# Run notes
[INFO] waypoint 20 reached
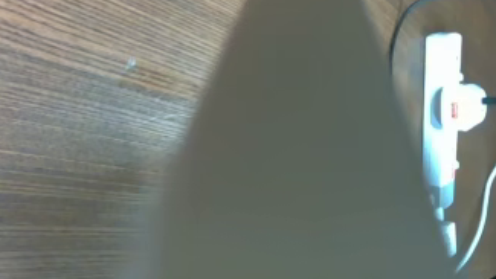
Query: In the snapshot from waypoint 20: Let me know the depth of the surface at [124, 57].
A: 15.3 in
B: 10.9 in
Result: B
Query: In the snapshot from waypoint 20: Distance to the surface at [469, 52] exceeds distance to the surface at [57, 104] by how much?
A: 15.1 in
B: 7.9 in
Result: A
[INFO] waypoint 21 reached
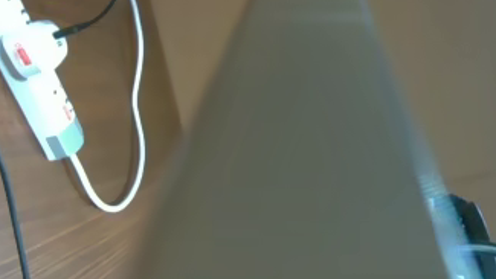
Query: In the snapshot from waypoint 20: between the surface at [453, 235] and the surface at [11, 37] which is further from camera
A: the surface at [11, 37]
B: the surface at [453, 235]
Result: B
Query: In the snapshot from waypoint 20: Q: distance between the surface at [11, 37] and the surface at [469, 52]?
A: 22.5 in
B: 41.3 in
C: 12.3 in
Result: A
